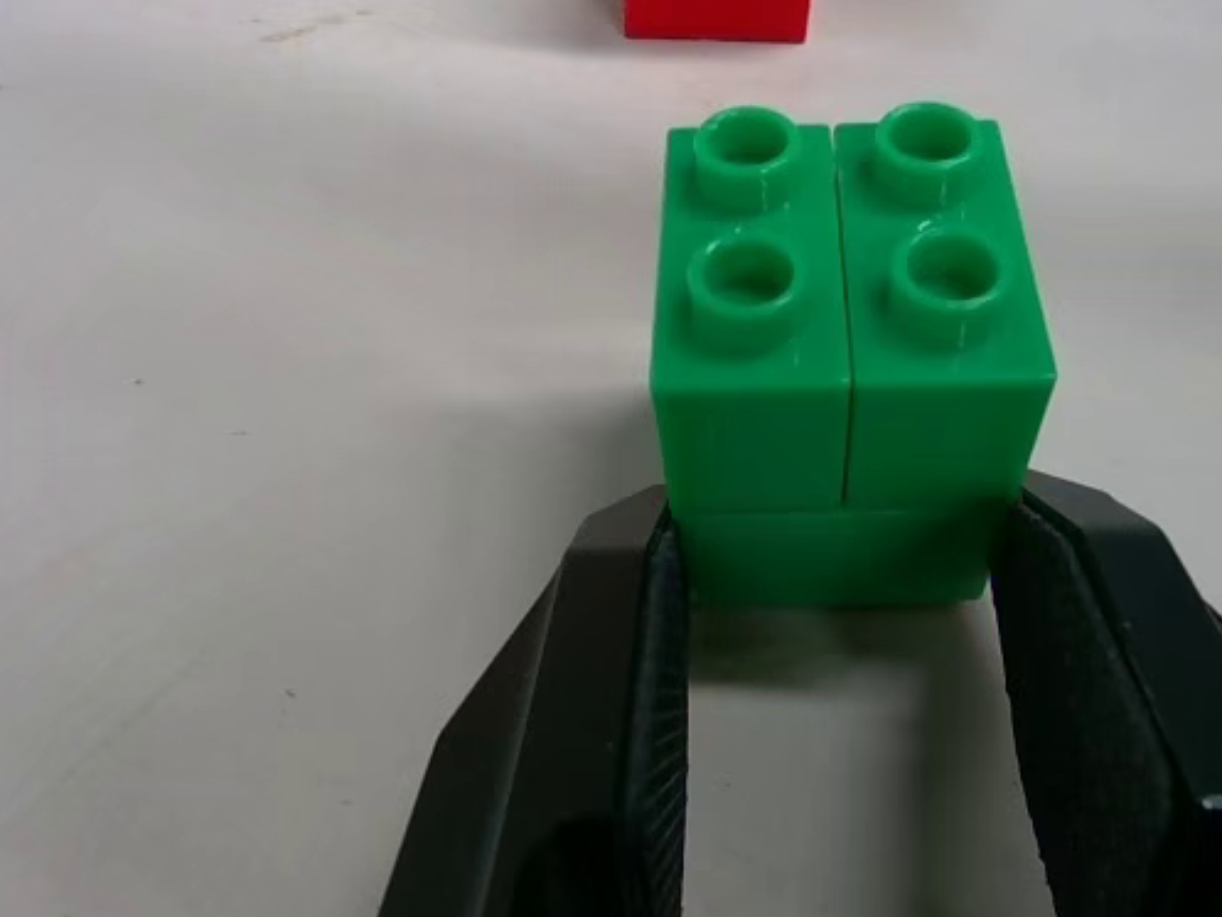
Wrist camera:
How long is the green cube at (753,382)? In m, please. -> about 0.038 m
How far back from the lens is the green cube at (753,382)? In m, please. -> about 0.078 m
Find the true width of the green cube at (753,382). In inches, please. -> about 0.6 in
